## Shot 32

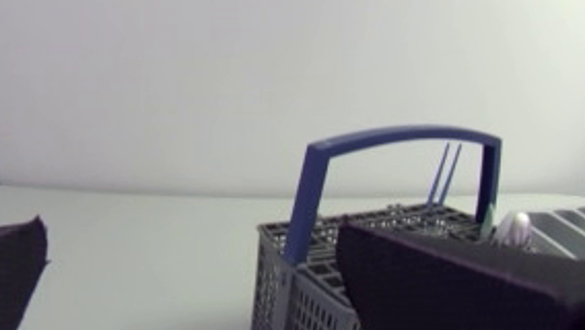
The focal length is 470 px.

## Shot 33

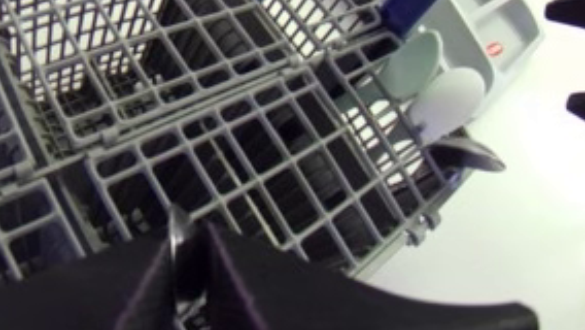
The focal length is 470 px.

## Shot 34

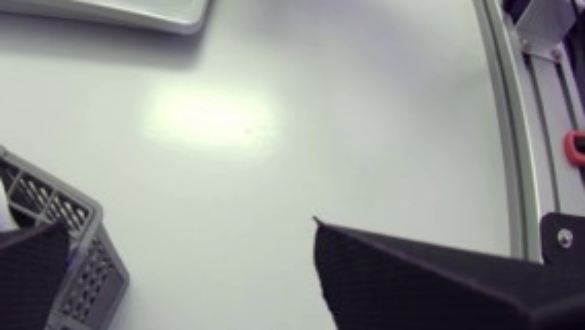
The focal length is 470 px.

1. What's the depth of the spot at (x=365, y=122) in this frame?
About 36.8 cm
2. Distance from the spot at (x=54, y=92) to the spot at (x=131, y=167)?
About 9.5 cm
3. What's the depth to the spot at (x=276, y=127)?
About 35.2 cm
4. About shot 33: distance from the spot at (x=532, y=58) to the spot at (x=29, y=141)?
About 59.8 cm
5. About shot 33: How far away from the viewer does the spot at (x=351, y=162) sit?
About 16.8 cm
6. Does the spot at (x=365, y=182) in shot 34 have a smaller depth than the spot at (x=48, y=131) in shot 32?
Yes
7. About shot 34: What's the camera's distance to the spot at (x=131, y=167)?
About 31.5 cm
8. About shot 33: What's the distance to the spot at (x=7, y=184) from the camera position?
About 10.6 cm
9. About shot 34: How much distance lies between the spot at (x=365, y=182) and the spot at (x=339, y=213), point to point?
About 3.3 cm
